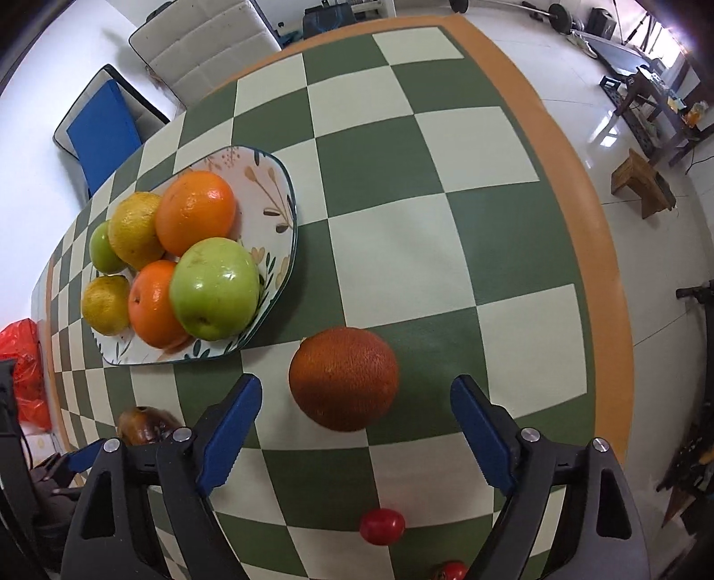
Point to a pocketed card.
I can't tell, because I don't see any pocketed card.

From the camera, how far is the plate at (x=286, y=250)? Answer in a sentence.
The scene depth at the plate at (x=286, y=250) is 0.154 m.

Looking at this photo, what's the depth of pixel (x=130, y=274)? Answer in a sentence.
The estimated depth of pixel (x=130, y=274) from the camera is 0.211 m.

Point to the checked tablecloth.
(x=402, y=250)

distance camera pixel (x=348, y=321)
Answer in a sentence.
The depth of pixel (x=348, y=321) is 0.169 m.

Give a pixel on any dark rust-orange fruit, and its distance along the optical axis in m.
(x=344, y=378), 0.117 m

